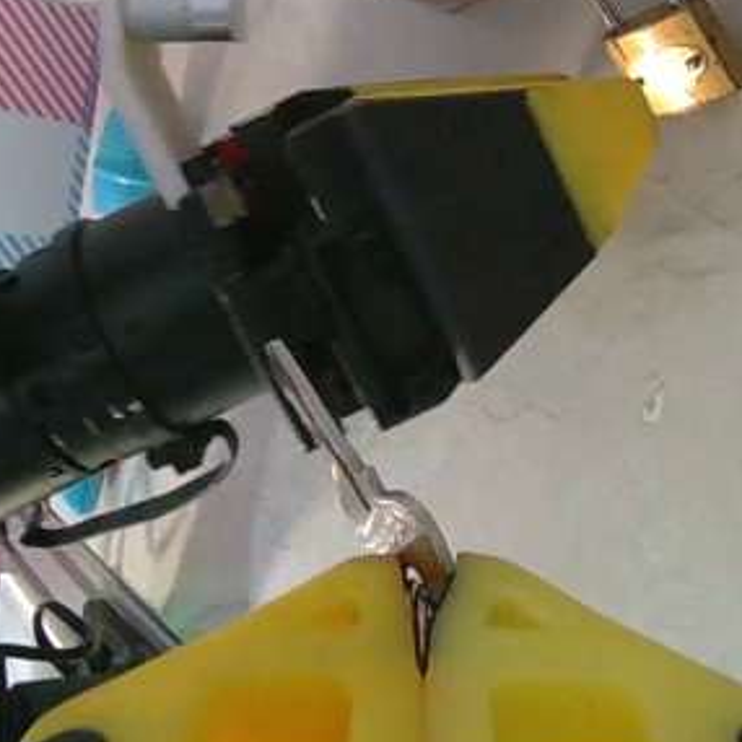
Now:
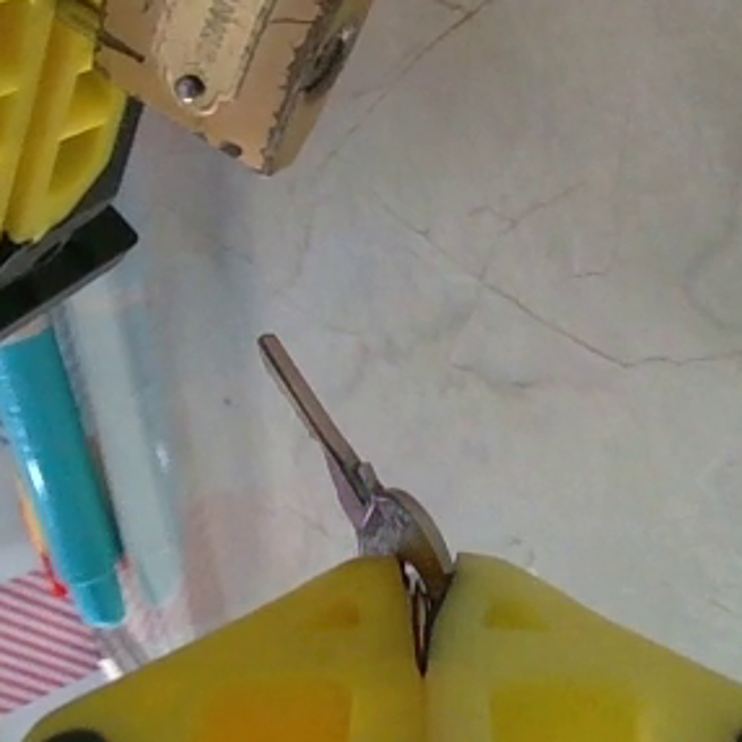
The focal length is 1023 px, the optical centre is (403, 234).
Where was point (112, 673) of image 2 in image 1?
[6, 590]
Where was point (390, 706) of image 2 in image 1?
on the gripper
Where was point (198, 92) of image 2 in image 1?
moved
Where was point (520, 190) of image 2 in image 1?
out of view
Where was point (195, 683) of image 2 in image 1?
on the gripper
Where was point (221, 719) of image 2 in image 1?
on the gripper
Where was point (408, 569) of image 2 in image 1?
on the gripper
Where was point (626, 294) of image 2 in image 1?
out of view
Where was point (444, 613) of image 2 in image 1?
on the gripper
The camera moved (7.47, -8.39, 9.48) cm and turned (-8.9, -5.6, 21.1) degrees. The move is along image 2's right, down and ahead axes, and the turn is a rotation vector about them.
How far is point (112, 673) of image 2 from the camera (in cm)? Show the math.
In image 1: (6, 590)
Lens distortion: small
Without the rotation = (6, 590) rotated by (8.9, 5.6, -21.1) degrees = (245, 507)
Shift in y = 507 - 673 = -166 px
Pixels from centre = 507 - 234 = 273 px
Depth = (focal length * move down - pixels from centre * move ahead) / shift = (1023 * (-8.39) - 273 * 9.48) / (-166) = (-8582.97 - 2588.04) / (-166) = -11171.01 / (-166) = 67.3 cm
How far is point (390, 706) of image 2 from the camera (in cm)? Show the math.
In image 1: it moves with the camera, so can't triangulate
Estimated depth ~ 6.6 cm
